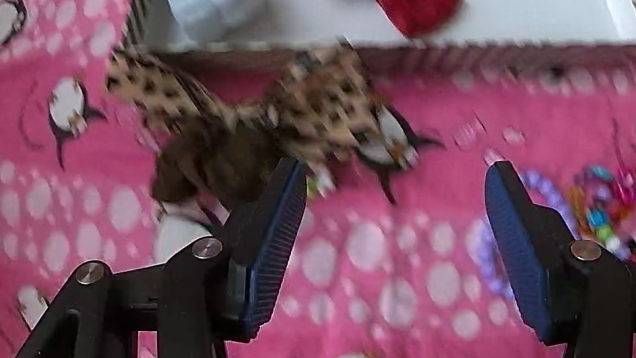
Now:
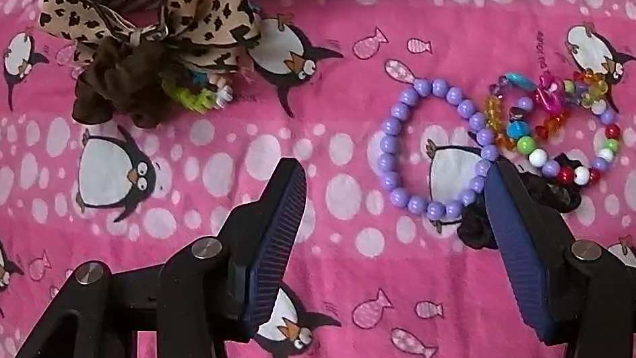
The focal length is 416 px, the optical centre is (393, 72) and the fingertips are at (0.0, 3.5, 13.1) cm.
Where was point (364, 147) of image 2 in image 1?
[463, 237]
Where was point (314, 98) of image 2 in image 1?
[417, 188]
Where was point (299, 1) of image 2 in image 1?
[398, 82]
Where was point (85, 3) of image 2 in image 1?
[162, 69]
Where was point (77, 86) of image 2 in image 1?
[159, 165]
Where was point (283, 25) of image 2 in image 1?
[384, 109]
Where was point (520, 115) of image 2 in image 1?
[600, 205]
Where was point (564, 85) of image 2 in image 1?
out of view
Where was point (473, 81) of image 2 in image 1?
[560, 171]
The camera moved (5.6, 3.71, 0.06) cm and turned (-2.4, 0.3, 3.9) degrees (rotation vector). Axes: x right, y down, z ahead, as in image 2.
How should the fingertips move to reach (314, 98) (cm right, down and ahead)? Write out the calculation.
Match in image 1: (417, 188)
Lens distortion: small
Corrected for the turn = (417, 188) rotated by (2.4, -0.3, -3.9) degrees = (422, 168)
Disparity in x = 422 - 314 = 108 px
Pixels from centre = 422 - 393 = 29 px
Depth = (focal length · move right - pixels from centre · move ahead) / disparity = (416 · 5.6 - 29 · 0.06) / 108 = (2329.6 - 1.74) / 108 = 2327.86 / 108 = 21.6 cm
Right of the camera = (x - centre x) · depth / focal length = (314 - 393) · 21.6 / 416 = -4.1 cm
Down from the camera = (y - centre y) · depth / focal length = (98 - 72) · 21.6 / 416 = 1.4 cm
Offset = (right, down, depth) - fingertips = (-4.1, 1.4, 21.6) - (0.0, 3.5, 13.1) = (-4.1, -2.1, 8.5) cm
Between the fingers? no
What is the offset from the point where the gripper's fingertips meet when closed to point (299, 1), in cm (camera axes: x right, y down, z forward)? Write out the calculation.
Match in image 1: (398, 82)
Lens distortion: small
Corrected for the turn = (398, 82) rotated by (2.4, -0.3, -3.9) degrees = (396, 64)
Disparity in x = 396 - 299 = 97 px
Pixels from centre = 396 - 393 = 3 px
Depth = (focal length · move right - pixels from centre · move ahead) / disparity = (416 · 5.6 - 3 · 0.06) / 97 = (2329.6 - 0.18) / 97 = 2329.42 / 97 = 24.0 cm
Right of the camera ≈ -5.6 cm
Down from the camera ≈ -4.3 cm
Offset = (right, down, depth) - fingertips = (-5.6, -4.3, 24.0) - (0.0, 3.5, 13.1) = (-5.6, -7.8, 10.9) cm
Between the fingers? no
